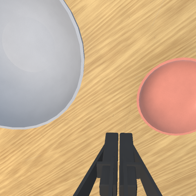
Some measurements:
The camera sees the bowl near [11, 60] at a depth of 0.279 m.
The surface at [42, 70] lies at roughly 0.278 m from the camera.
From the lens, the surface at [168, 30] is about 0.236 m away.
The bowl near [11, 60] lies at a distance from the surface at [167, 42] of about 0.212 m.
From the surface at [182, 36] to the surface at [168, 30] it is 0.018 m.
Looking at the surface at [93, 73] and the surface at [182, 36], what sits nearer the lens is the surface at [182, 36].
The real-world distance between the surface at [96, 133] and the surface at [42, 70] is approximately 0.124 m.
